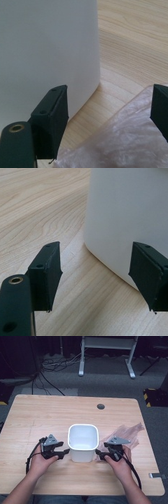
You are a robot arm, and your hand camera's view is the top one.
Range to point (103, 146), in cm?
13.3 cm
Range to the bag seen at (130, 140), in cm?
13.2 cm
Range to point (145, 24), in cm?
21.9 cm
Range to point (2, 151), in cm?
5.4 cm
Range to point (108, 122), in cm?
14.5 cm
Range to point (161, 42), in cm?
19.3 cm
